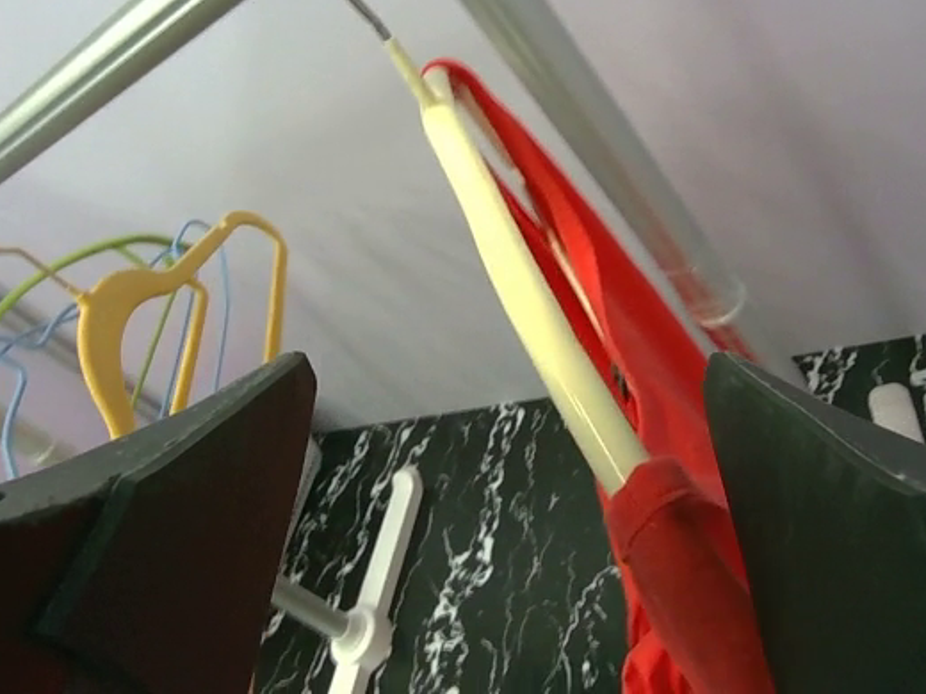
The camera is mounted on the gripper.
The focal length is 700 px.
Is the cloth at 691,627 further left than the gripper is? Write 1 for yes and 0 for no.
0
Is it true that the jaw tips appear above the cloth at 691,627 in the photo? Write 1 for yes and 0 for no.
1
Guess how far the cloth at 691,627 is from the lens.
~12.0 centimeters
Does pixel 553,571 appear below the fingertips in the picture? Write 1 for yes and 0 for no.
1
